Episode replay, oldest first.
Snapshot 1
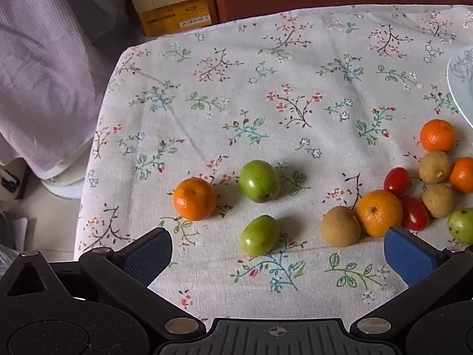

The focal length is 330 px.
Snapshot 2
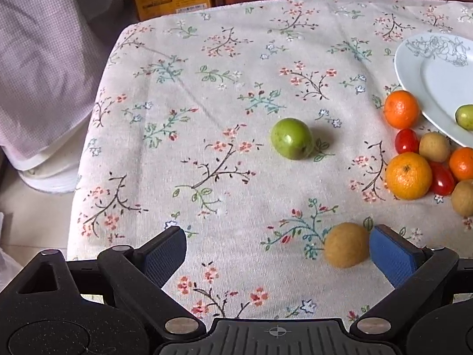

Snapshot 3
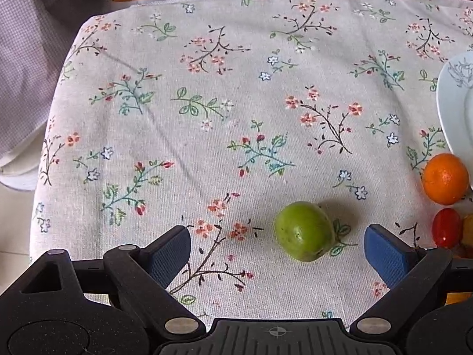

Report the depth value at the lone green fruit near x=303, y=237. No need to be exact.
0.16 metres
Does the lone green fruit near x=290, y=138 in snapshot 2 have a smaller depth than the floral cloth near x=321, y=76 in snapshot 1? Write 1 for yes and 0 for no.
1
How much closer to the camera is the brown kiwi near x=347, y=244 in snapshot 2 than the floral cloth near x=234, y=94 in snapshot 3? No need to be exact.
0.05 metres
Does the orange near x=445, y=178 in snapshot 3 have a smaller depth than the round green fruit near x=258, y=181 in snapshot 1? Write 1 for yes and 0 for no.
1
